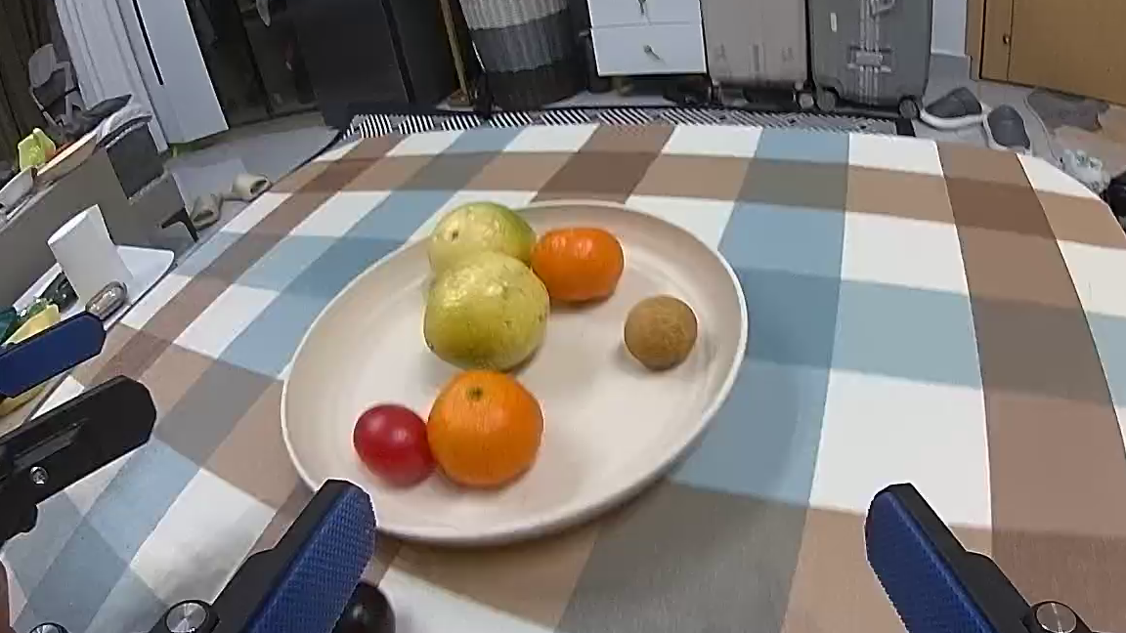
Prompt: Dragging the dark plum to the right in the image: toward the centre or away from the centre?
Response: toward the centre

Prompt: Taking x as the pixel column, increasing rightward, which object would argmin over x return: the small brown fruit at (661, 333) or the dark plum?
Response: the dark plum

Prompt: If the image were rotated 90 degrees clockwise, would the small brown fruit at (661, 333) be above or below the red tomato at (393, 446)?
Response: below

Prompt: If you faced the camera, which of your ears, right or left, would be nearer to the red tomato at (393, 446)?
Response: right

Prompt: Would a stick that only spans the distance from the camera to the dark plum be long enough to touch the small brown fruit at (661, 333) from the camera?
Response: no

